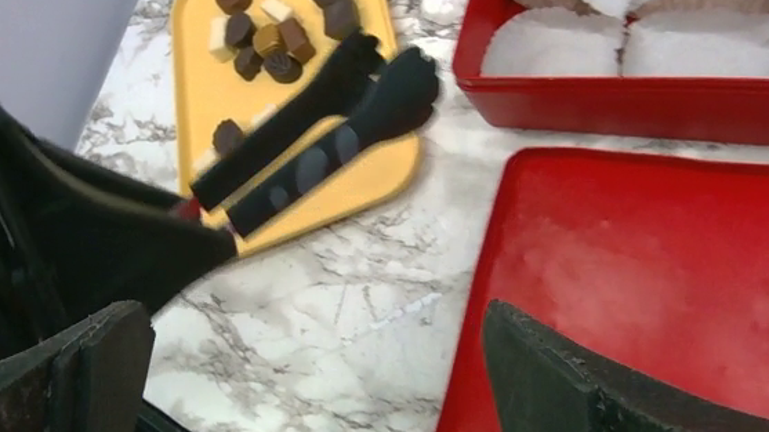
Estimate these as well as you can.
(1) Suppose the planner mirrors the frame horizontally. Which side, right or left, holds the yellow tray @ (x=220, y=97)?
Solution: right
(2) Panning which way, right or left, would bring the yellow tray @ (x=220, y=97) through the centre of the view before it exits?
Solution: left
